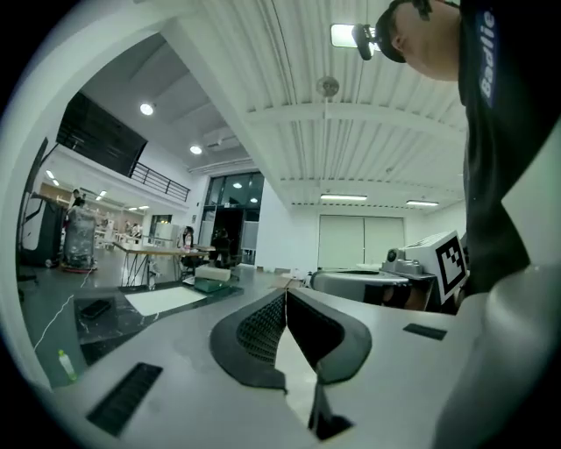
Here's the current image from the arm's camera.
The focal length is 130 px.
So how far away from us is the point at (264, 144) in this picture?
Options: 7.6 feet | 11.3 feet | 5.2 feet
7.6 feet
depth from camera for the point at (373, 224)
Options: 33.3 feet | 119.2 feet | 17.6 feet | 63.0 feet
17.6 feet
How far off is the point at (197, 211) from whoever took this picture?
Options: 57.3 feet | 14.5 feet | 36.2 feet | 22.9 feet
22.9 feet
Tell which is farther away: the point at (188, 147) or the point at (202, 271).
Options: the point at (202, 271) | the point at (188, 147)
the point at (188, 147)
does the point at (266, 280) sit closer to the lens than the point at (227, 210) does
Options: Yes | No
Yes
how far away is the point at (373, 224) from the point at (227, 210)
Options: 54.4 feet | 11.4 feet | 5.2 feet | 24.9 feet
24.9 feet
